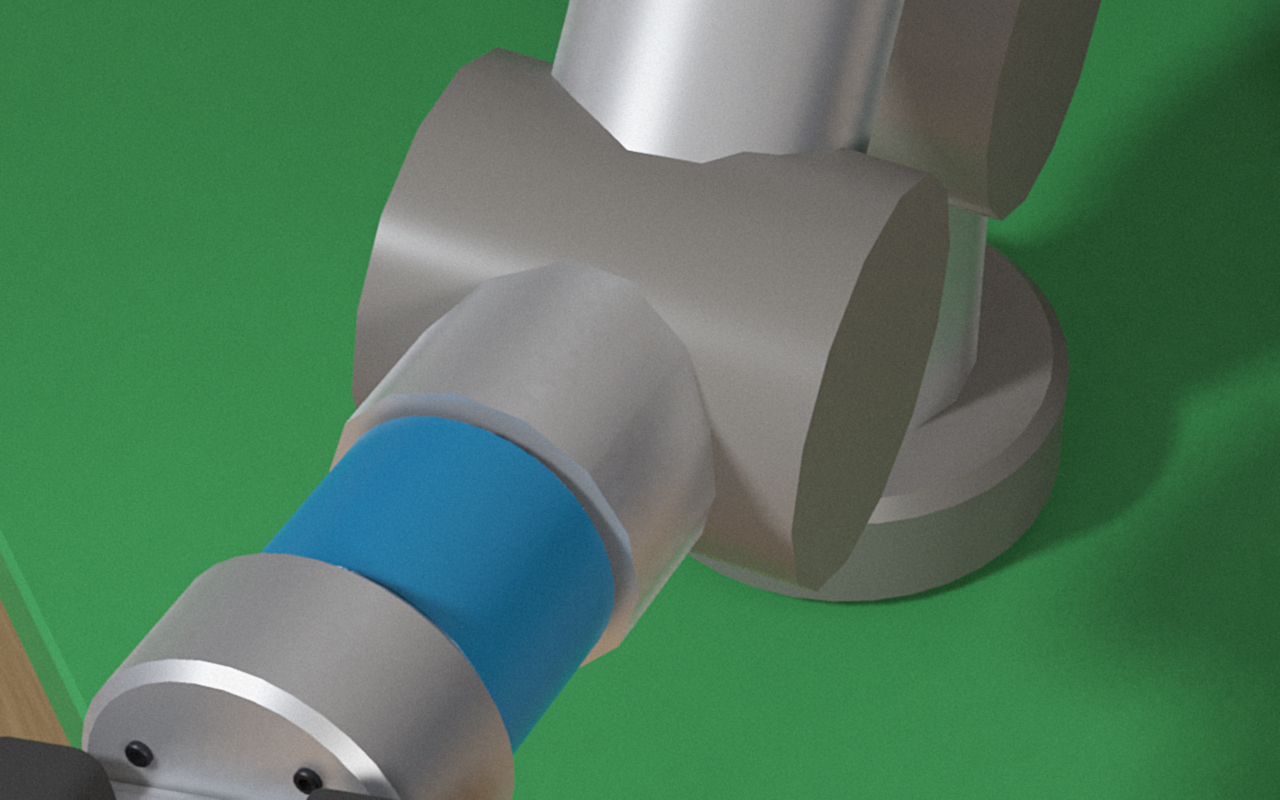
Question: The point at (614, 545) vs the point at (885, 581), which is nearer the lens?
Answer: The point at (614, 545)

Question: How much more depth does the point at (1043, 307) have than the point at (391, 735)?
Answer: 0.340 metres

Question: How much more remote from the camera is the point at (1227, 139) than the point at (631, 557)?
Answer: 0.372 metres

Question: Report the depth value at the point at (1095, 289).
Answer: 1.111 metres

